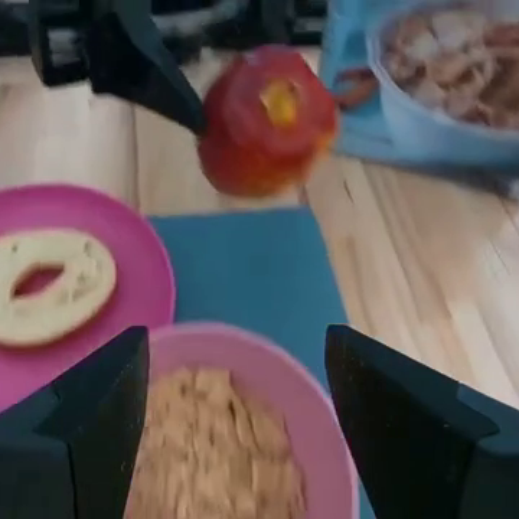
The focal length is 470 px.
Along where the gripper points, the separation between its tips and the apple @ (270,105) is 14.2 cm.
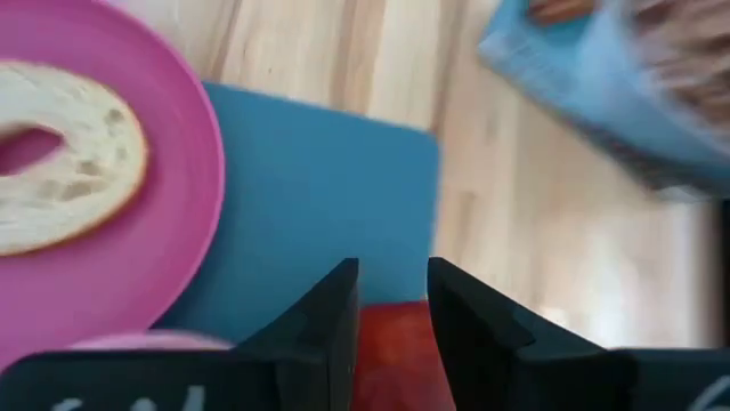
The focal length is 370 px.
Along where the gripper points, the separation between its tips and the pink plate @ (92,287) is 6.3 cm.
